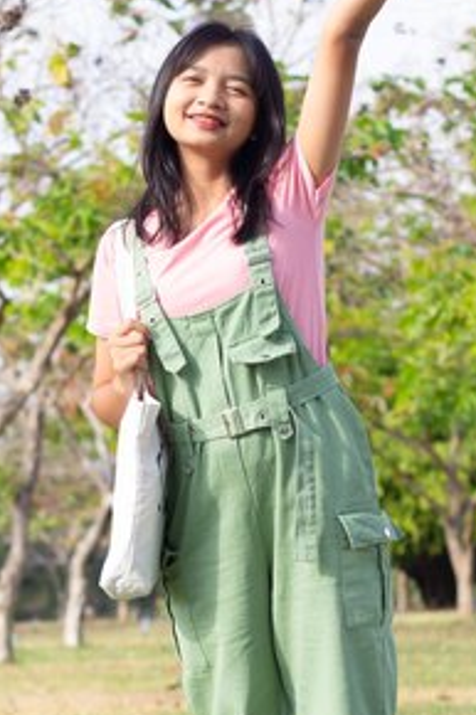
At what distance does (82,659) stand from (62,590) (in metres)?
35.0

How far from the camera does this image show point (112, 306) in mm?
4269

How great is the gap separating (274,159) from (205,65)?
0.72ft

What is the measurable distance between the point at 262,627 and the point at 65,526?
133ft

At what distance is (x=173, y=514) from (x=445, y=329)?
18437 mm

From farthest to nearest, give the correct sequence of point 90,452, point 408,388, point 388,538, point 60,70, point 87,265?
1. point 90,452
2. point 408,388
3. point 87,265
4. point 60,70
5. point 388,538

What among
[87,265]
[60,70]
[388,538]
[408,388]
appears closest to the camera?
[388,538]

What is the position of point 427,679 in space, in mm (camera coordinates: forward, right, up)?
(17139, 1505, -2546)

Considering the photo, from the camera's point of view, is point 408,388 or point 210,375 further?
point 408,388

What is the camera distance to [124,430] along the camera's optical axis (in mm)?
4074

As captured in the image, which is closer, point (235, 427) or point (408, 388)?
point (235, 427)

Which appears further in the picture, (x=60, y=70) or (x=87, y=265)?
(x=87, y=265)

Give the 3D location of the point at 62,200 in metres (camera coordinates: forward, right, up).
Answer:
(18.09, -1.44, 1.29)

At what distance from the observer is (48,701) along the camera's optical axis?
627 inches

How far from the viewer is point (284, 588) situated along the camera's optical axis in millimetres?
4071

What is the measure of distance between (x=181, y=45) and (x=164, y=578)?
1032 mm

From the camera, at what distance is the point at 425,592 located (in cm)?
4861

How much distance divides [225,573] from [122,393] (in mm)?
395

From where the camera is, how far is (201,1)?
15450 millimetres

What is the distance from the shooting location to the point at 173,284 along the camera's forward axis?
419cm

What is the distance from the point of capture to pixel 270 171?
420cm

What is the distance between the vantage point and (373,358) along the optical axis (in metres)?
26.6

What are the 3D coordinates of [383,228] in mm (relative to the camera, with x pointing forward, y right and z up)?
(22179, 1472, 1307)
